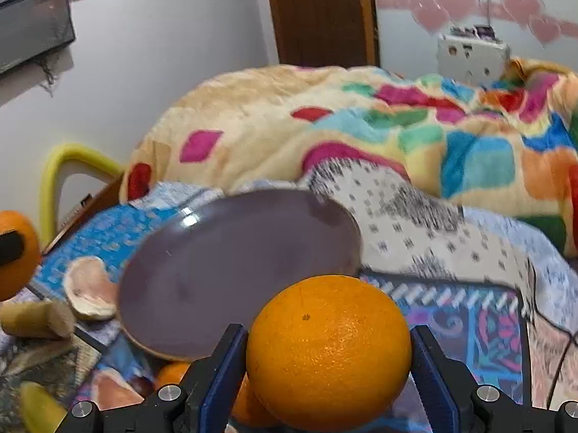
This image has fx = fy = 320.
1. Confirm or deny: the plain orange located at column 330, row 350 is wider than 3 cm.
Yes.
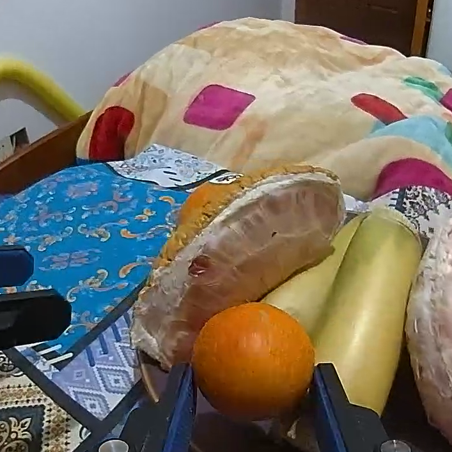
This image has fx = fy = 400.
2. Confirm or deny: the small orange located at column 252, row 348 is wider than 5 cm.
No.
